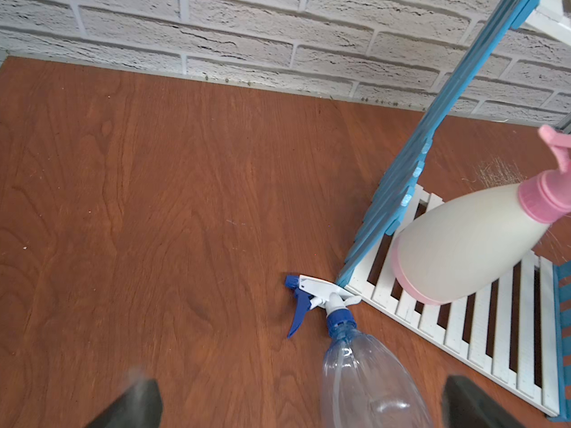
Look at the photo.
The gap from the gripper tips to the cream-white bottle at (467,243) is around twenty-three centimetres.
